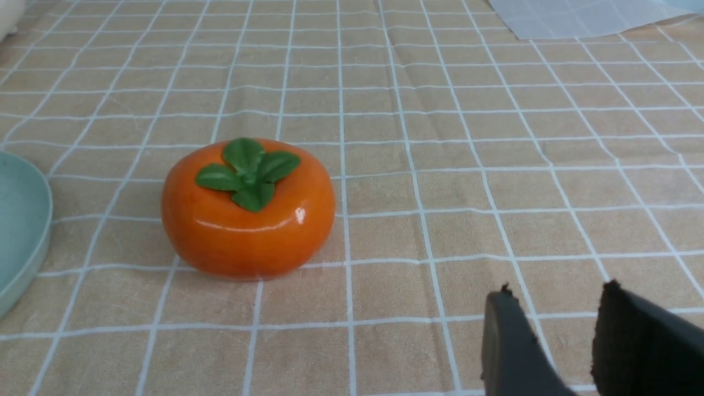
sensor-to-pixel x=415, y=250 distance	11 inches
range to pixel x=65, y=230	12 inches
nearer of pixel x=536, y=318 and pixel x=347, y=78	pixel x=536, y=318
depth excess of pixel x=9, y=105 over pixel x=207, y=273	6 inches
